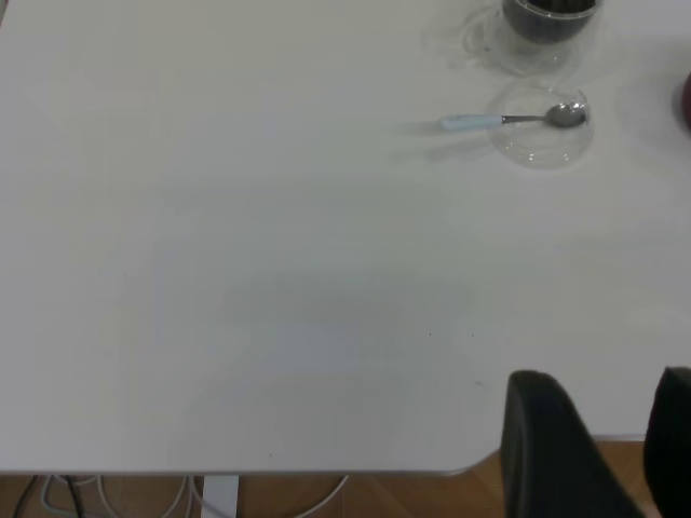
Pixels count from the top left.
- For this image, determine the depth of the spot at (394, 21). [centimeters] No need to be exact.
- Roughly 61cm.
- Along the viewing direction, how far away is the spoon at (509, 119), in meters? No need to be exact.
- 0.56m.
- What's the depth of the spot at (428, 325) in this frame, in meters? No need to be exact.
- Depth: 0.49m.
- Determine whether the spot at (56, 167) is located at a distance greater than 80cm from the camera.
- no
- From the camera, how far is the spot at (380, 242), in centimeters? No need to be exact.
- Estimated at 52cm.
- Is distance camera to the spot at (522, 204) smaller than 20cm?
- no
